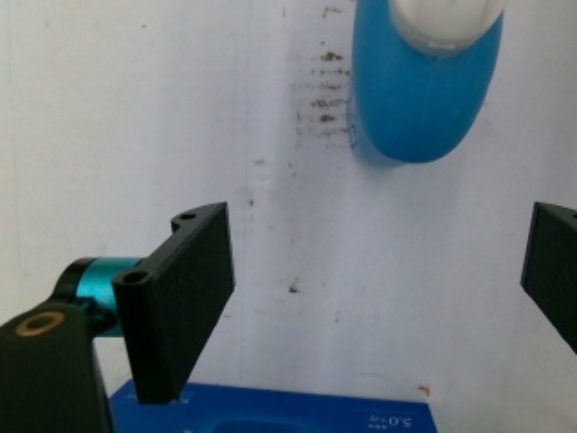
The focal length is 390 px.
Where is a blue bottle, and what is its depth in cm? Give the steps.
Position in the image: (422, 76)
Edges: (352, 82), (487, 82)
Size in the image = 487 - 352 = 135 px
Real size ≈ 4.8 cm
Distance from the camera = focal length · real size / size in the image = 390 · 4.8 / 135 = 13.9 cm
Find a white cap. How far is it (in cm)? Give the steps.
Position in the image: (440, 26)
Edges: (397, 27), (489, 27)
Size in the image = 489 - 397 = 92 px
Real size ≈ 2.6 cm
Distance from the camera = focal length · real size / size in the image = 390 · 2.6 / 92 = 11.0 cm
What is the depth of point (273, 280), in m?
0.310
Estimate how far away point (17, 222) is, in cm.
30.4
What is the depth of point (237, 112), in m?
0.296
